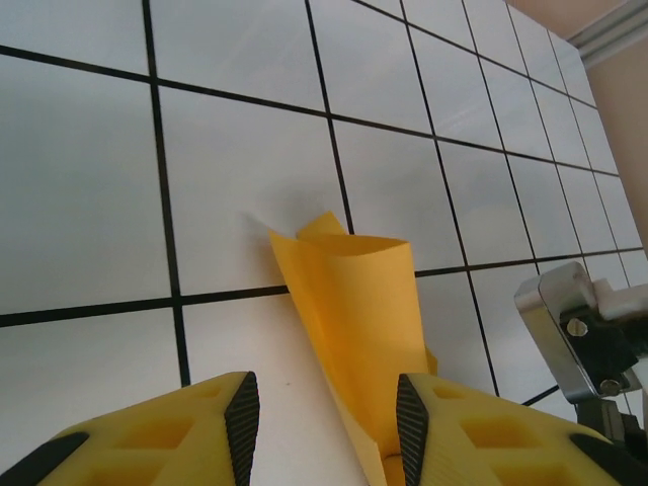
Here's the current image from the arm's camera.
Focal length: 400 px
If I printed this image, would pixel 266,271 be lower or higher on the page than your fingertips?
higher

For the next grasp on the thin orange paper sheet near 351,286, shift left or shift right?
right

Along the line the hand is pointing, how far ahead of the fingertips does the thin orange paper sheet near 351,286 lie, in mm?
69 millimetres

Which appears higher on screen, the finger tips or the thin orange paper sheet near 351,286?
the thin orange paper sheet near 351,286

